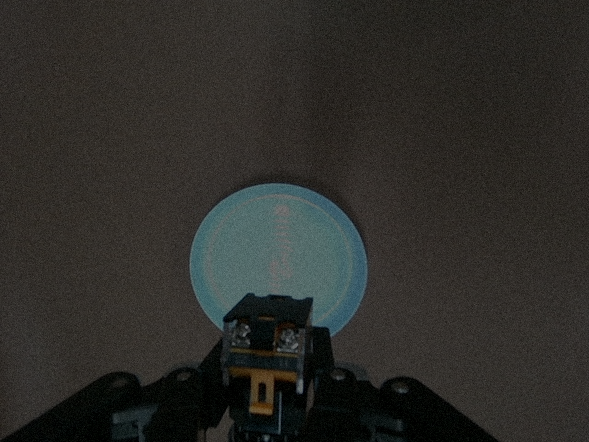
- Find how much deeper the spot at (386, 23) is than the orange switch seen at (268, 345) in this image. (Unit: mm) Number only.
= 211
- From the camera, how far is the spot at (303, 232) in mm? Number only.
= 371
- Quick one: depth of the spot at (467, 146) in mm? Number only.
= 349
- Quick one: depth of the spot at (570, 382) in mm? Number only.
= 401
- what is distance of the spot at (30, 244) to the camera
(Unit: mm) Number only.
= 399
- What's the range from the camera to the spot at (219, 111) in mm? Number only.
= 355
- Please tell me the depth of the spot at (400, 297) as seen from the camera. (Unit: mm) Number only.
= 389
